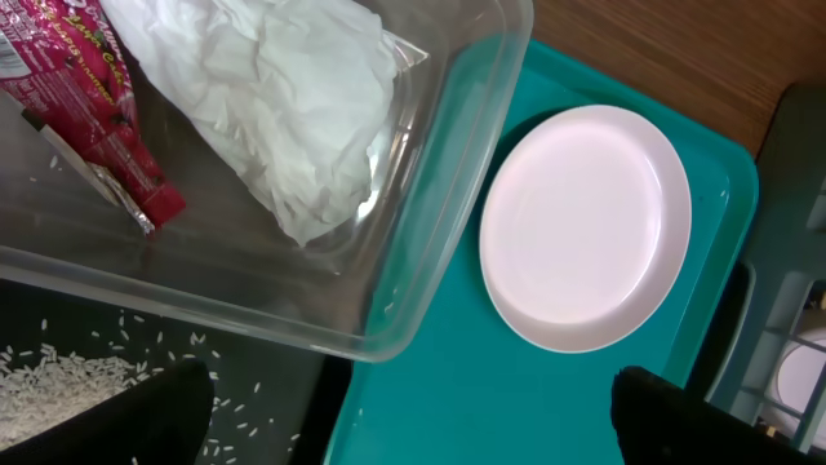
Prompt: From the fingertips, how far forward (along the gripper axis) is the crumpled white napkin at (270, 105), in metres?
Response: 0.154

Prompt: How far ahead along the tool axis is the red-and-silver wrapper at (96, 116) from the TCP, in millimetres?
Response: 134

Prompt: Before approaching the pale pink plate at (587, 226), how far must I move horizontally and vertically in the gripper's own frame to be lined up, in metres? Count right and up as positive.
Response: 0.138, -0.070

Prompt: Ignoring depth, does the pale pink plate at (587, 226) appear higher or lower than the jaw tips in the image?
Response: higher

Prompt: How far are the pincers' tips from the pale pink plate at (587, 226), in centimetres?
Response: 27.9

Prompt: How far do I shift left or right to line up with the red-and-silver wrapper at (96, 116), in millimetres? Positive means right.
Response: -154

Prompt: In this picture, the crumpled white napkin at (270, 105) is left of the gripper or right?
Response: left

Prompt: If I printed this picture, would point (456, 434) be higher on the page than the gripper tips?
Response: no

